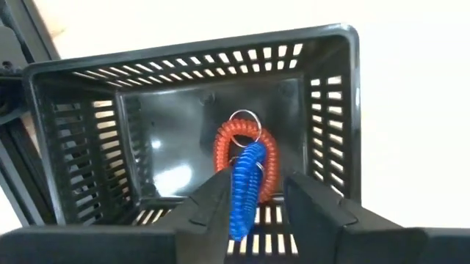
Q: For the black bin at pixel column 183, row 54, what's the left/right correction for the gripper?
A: Around 1.3 inches to the left.
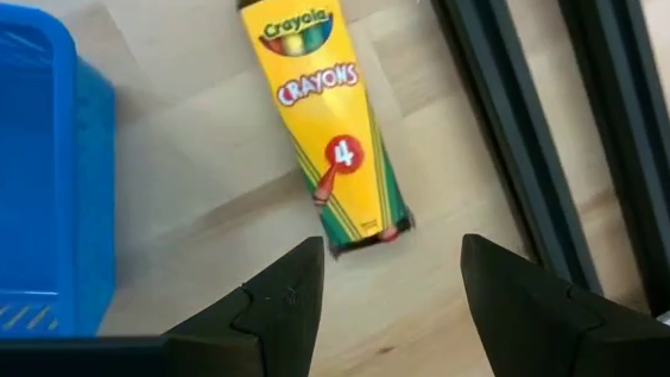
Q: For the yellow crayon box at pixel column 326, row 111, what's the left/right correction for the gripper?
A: Around 1.0 inches to the left.
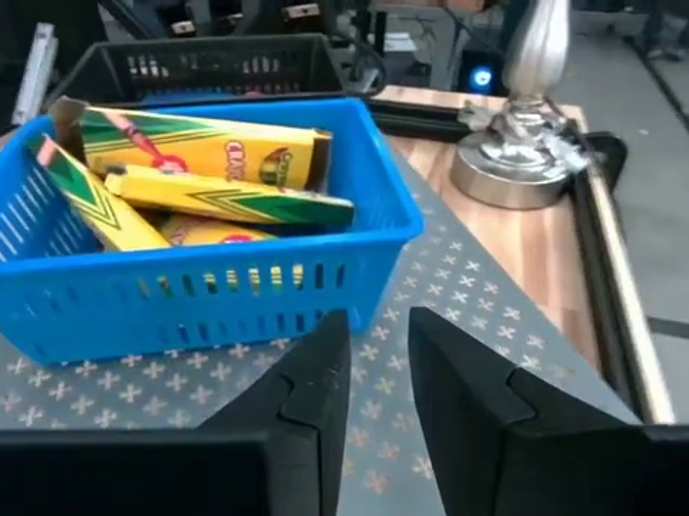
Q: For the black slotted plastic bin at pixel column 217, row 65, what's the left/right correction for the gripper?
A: Around 3.9 inches to the left.
